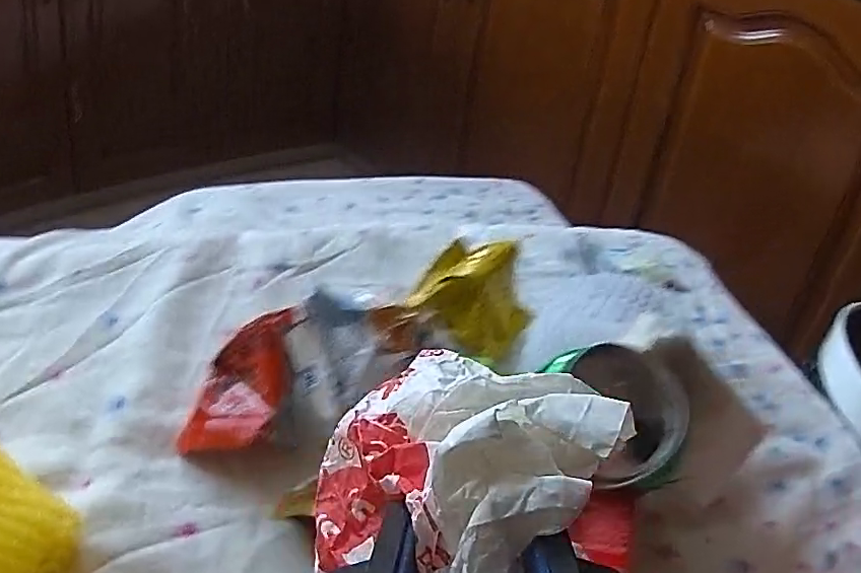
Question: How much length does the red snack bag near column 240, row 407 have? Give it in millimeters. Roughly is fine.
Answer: roughly 66 mm

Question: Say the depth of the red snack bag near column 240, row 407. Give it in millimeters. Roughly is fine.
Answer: roughly 253 mm

